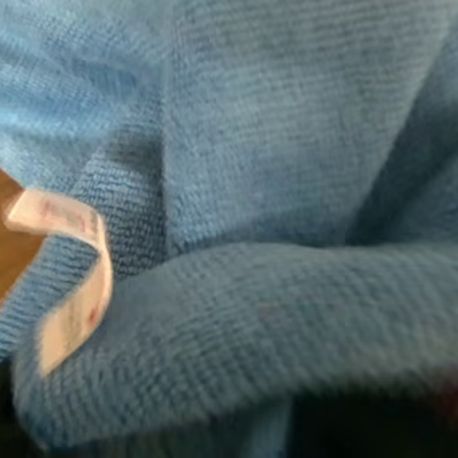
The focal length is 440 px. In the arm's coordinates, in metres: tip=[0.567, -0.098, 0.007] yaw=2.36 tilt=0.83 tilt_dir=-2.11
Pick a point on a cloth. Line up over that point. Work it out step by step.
Cloth: at (321, 133)
Where the gripper would land: (168, 374)
Error right in the picture ≈ 0.035 m
Error up in the picture ≈ 0.043 m
Picture right, in the arm's axes = (cos(yaw), sin(yaw)) = (cos(2.36), sin(2.36)) = (-0.710, 0.704)
Picture up, in the arm's axes = (-sin(yaw), cos(yaw)) = (-0.704, -0.710)
Move = error right · picture right + error up · picture up = 0.035 · (-0.710, 0.704) + 0.043 · (-0.704, -0.710) = (-0.055, -0.006) m
New position = tip + move = (0.567, -0.098) + (-0.055, -0.006) = (0.512, -0.104) m
Distance to move = √((-0.055)² + (-0.006)²) = 0.055 m
Already lined up (within 0.02 m)? 0.055 ≥ 0.02, so no
